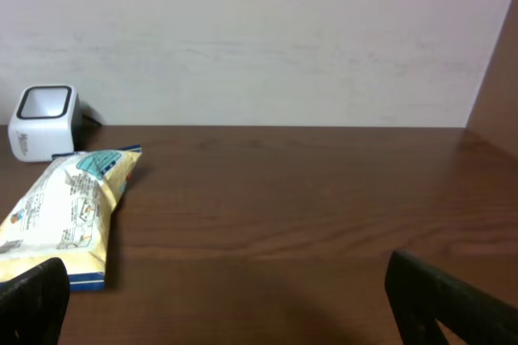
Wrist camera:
### The white printed packet located at (55, 225) would fall on which page of a book spread, left or right, if the image is printed as-is?
Left

### To centre the white printed packet located at (55, 225), which direction would be counterproductive to pan, left or right?
Right

